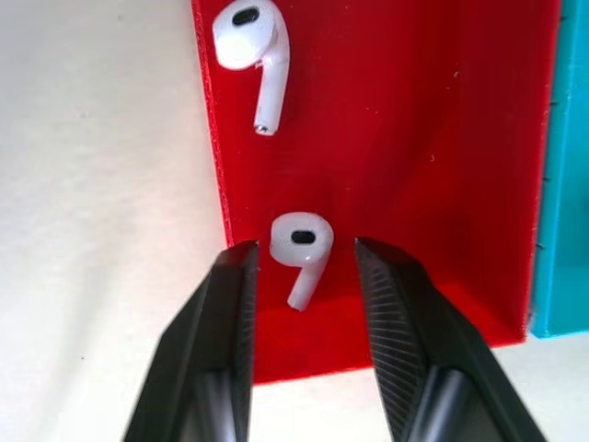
- estimated depth of the spot at pixel (48, 233): 12.7 cm.
- Euclidean the spot at pixel (423, 308)–the spot at pixel (394, 389): 1.8 cm.
- the spot at pixel (394, 389) depth value: 7.0 cm.
- the spot at pixel (394, 257) compared to the spot at pixel (186, 134), nearer: The spot at pixel (394, 257).
- more distant: the spot at pixel (26, 269) or the spot at pixel (413, 412): The spot at pixel (26, 269).
- the spot at pixel (423, 308) depth: 6.6 cm.
- the spot at pixel (48, 233) → the spot at pixel (26, 269) length: 1.7 cm.
- straight-line distance the spot at pixel (186, 134) to the spot at pixel (394, 257): 7.8 cm.
